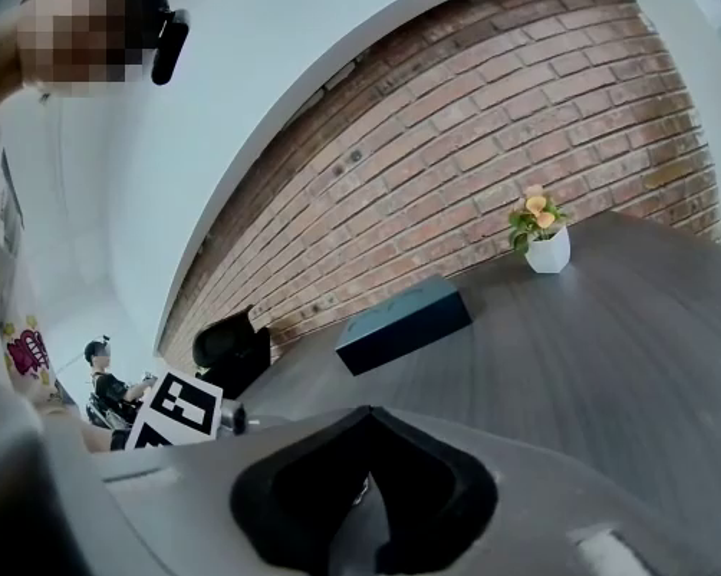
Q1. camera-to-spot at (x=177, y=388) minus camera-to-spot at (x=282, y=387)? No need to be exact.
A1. about -387 millimeters

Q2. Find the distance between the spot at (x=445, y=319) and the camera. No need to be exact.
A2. about 336 millimeters

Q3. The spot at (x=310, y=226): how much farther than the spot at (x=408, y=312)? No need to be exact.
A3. about 373 millimeters

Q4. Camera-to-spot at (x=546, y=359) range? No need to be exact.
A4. about 179 millimeters

